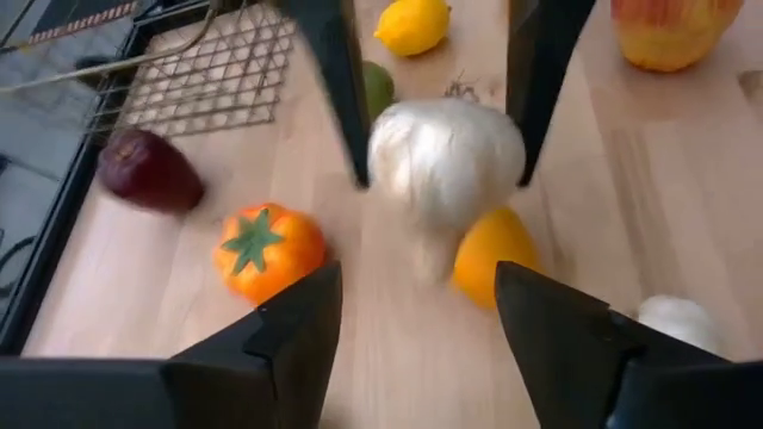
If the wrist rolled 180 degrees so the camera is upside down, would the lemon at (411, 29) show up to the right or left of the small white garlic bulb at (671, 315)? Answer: right
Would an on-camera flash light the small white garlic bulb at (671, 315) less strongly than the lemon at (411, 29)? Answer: no
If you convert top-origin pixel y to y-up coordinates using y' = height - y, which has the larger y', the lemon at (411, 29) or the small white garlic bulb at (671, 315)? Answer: the lemon
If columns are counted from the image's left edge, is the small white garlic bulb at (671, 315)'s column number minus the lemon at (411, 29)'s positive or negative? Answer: positive
